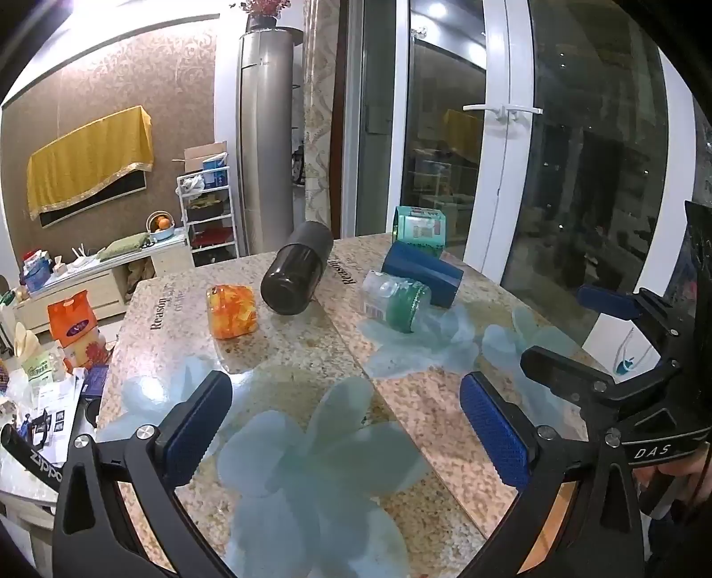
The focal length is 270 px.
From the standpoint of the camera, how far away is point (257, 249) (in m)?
1.732

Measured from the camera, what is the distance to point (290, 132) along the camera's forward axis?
1.488 metres

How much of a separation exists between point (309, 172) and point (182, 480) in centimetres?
165.4

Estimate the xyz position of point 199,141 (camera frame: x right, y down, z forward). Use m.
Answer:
(-1.058, -1.086, 1.471)

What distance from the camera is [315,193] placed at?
157.2 cm

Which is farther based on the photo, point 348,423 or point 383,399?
point 383,399

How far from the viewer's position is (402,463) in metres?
0.200

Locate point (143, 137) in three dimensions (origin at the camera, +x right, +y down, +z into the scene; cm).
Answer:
(-137.4, -105.3, 117.6)

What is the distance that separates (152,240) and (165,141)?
713 millimetres

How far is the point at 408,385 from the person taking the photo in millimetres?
276

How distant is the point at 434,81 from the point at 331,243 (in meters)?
0.950

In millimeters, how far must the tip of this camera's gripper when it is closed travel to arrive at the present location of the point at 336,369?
169

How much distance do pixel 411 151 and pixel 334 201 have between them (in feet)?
2.324

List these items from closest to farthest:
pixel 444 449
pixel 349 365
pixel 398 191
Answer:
pixel 444 449 → pixel 349 365 → pixel 398 191

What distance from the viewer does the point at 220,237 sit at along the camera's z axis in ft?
5.209

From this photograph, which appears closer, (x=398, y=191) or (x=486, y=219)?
(x=486, y=219)

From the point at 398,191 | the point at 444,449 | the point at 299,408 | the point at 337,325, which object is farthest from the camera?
the point at 398,191

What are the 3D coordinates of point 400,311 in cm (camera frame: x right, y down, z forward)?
(5.9, 1.8, 32.0)

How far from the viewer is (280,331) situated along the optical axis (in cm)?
34.0

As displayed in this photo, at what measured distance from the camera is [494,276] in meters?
0.837

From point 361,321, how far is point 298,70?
1784 millimetres

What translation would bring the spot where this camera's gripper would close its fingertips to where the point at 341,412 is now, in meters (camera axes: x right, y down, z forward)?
(-0.008, 0.077, 0.114)

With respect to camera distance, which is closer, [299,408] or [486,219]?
[299,408]

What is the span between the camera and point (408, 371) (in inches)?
11.49

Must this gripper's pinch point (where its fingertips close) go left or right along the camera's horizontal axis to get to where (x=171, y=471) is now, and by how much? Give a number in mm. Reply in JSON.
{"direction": "left", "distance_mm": 52}

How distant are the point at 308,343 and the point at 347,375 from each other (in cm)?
6.7

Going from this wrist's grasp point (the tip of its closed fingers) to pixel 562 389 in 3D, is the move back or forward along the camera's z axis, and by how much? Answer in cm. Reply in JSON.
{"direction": "back", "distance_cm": 3.7}
